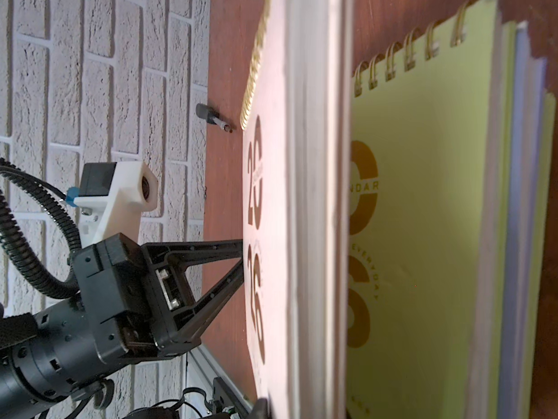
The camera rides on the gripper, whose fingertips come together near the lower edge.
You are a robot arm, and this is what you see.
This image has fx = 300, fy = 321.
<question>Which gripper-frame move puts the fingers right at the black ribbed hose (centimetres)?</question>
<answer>15.9 to the left / 2.8 up / 8.4 forward</answer>
